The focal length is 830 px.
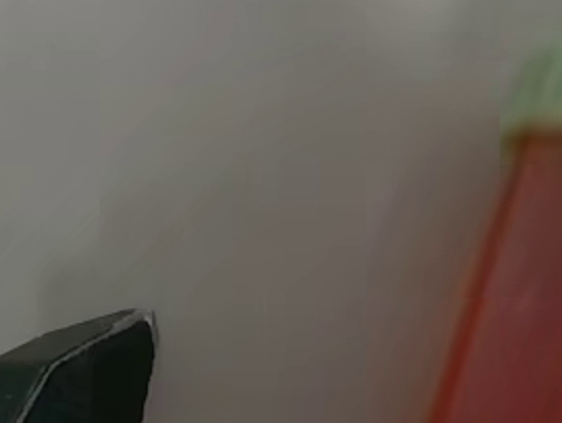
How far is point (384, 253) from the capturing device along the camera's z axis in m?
0.10

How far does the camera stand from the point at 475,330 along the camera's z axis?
0.292ft

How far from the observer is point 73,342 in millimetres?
81

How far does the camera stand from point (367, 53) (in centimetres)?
10.9

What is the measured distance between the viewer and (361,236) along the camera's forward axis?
106 millimetres

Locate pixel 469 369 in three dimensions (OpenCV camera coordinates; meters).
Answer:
(0.021, 0.017, 0.087)

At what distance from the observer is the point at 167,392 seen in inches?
4.01

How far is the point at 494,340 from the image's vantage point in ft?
0.28

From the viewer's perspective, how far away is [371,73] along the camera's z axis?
0.357ft

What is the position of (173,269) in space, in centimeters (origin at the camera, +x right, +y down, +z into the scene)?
(-1.3, 0.8, 10.5)

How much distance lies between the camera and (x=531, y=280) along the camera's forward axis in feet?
0.28
